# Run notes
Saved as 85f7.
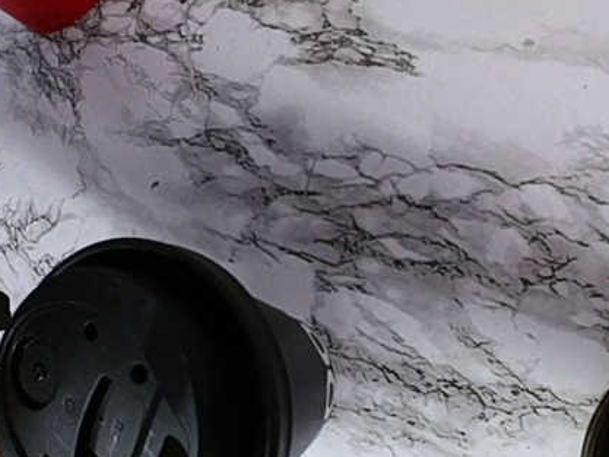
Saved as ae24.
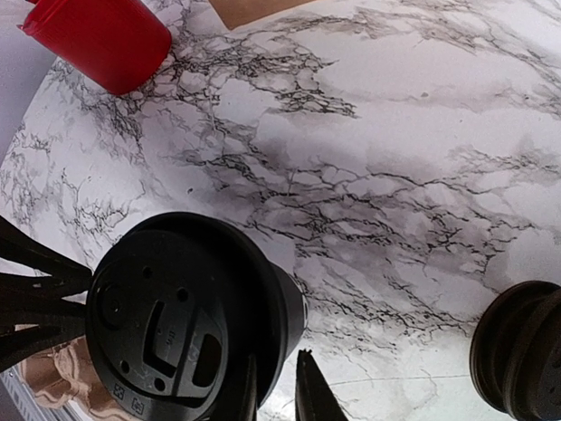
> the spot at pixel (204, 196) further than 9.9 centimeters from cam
yes
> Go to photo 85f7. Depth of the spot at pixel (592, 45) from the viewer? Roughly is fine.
approximately 20 centimeters
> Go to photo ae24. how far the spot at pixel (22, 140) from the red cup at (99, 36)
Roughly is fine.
approximately 31 centimeters
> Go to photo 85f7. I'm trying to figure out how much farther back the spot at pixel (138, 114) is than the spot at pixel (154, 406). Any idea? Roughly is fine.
approximately 17 centimeters
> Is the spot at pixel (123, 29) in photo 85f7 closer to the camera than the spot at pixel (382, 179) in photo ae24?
no
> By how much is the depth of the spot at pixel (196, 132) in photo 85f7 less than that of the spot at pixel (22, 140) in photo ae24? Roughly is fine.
14 centimeters
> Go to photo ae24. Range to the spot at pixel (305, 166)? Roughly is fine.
approximately 22 centimeters
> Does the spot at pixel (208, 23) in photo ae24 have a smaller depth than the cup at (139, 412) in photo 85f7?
no
